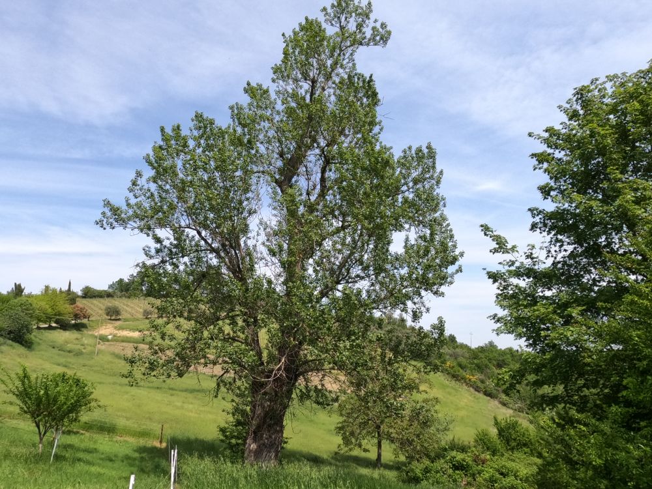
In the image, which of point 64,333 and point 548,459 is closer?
point 548,459

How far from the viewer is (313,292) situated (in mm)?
14836

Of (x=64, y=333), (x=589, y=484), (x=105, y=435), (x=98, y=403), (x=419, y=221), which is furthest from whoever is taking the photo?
(x=64, y=333)

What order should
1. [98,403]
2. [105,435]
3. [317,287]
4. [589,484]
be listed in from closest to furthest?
[589,484], [317,287], [105,435], [98,403]

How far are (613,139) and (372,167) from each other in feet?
28.6

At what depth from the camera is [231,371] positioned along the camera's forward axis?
18500 mm

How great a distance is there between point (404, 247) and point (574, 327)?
6.58 m

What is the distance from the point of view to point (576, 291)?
1498 cm

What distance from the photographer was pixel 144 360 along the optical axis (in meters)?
16.8

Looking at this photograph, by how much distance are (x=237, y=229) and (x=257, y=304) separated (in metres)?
3.21

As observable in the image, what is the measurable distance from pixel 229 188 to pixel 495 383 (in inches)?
486

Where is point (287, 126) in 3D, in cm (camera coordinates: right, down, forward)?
(-169, -513, 1831)

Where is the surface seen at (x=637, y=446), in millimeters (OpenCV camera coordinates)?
(5958, 3854, 8016)

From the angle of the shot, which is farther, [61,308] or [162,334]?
[61,308]

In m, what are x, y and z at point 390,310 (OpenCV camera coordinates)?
(2.60, 2.63, 16.83)

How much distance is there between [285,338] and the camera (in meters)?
15.3

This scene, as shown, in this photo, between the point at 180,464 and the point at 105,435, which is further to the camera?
the point at 105,435

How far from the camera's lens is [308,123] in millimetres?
18484

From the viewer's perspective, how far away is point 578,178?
645 inches

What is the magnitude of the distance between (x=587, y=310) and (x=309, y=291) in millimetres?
9705

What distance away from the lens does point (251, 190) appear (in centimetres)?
1778

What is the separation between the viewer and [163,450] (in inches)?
1004

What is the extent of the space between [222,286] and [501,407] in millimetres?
77334
